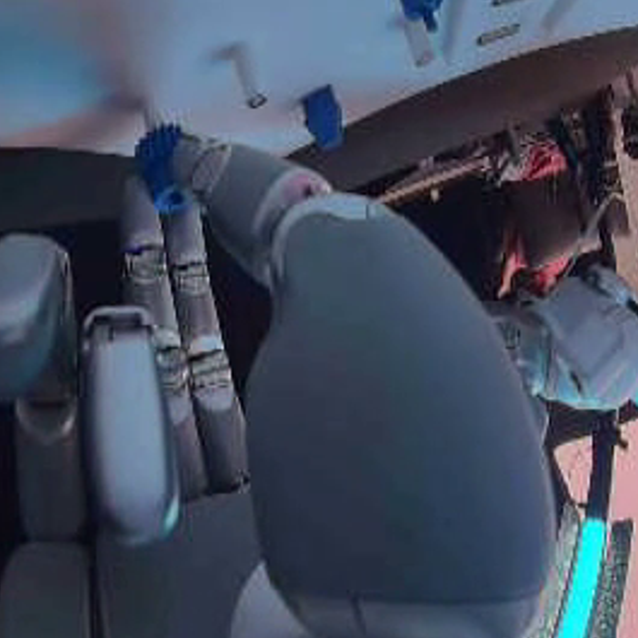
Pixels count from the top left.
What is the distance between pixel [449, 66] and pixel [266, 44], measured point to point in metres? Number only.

0.136

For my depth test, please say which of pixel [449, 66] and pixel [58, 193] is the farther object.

pixel [449, 66]

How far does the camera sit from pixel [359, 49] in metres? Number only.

0.133

